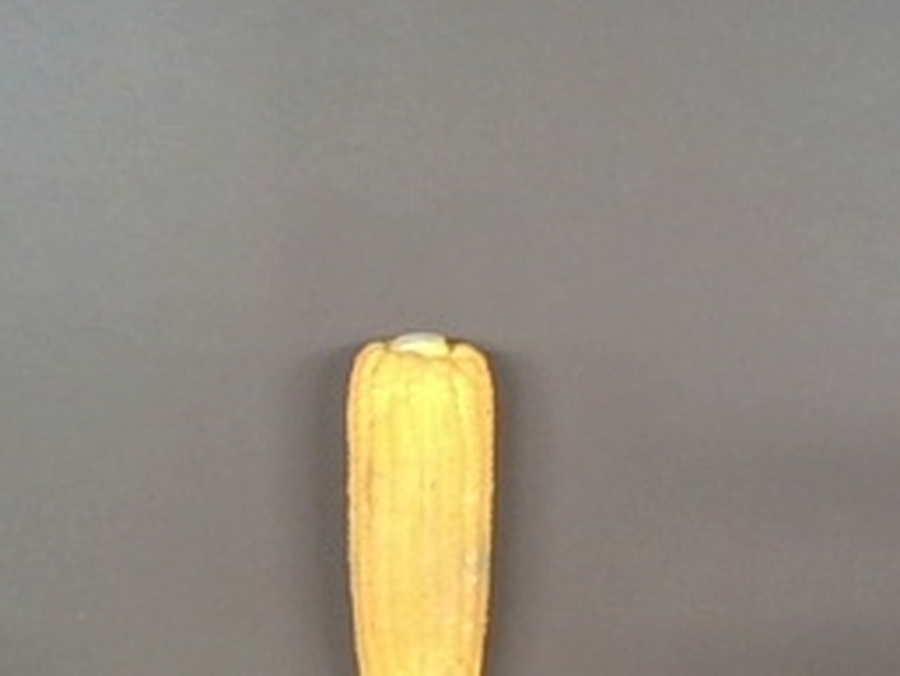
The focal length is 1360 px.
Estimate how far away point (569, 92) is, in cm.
48.2
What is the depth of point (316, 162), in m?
0.483
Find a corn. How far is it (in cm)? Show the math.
Location: (418, 387)
Endpoints: (351, 551), (488, 551)
Apparent span = 488 - 351 = 137 px
Physical span ~ 4.7 cm
Depth = focal length * physical span / apparent span = 1360 * 4.7 / 137 = 46.7 cm
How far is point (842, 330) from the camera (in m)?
0.502
